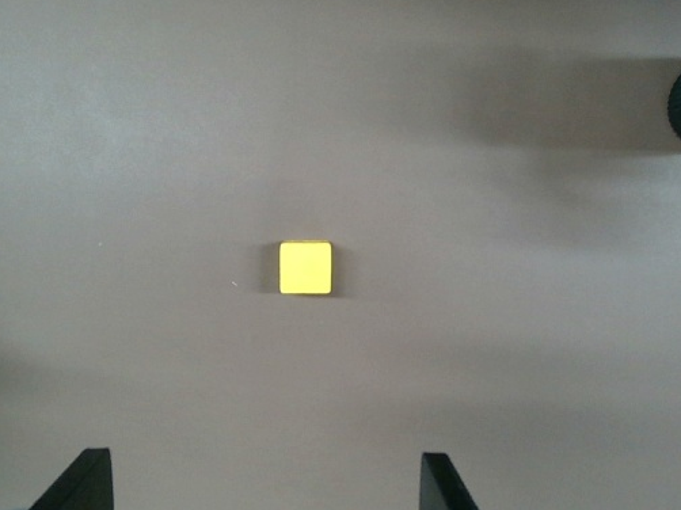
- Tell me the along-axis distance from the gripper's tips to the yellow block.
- 35.5 cm
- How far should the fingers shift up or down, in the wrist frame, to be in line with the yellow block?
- 3.4 cm up
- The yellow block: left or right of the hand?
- Right
